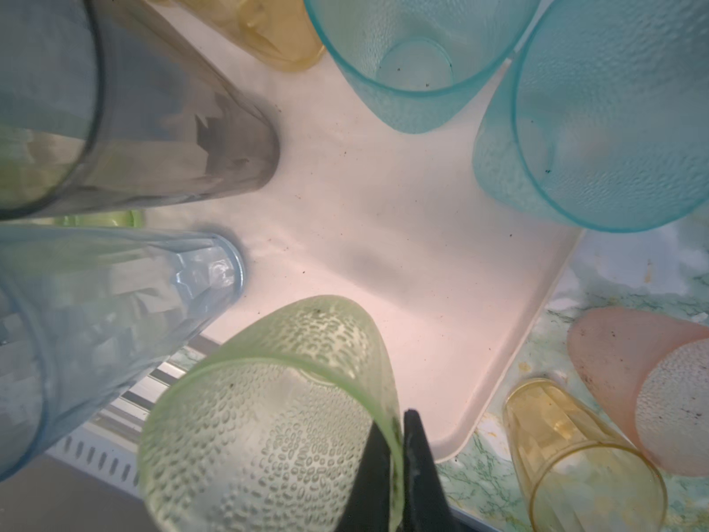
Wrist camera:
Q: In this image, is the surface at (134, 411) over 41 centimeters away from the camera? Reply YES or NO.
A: NO
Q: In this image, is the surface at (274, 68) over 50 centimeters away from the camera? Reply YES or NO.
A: NO
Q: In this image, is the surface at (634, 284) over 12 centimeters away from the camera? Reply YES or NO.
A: YES
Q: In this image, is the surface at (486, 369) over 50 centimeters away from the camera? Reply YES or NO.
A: NO
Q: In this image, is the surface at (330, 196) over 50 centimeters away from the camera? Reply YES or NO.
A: NO
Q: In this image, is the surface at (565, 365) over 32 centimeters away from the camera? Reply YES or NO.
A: NO
